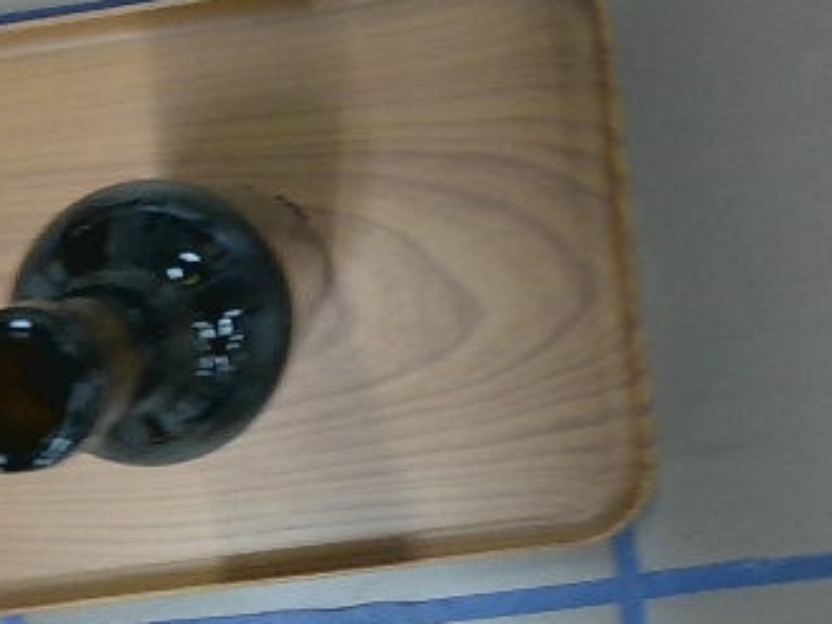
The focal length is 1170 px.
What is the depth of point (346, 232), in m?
0.447
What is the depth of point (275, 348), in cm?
29.6
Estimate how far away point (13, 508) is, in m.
0.465
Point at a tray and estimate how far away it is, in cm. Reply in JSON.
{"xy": [457, 412], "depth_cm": 45.1}
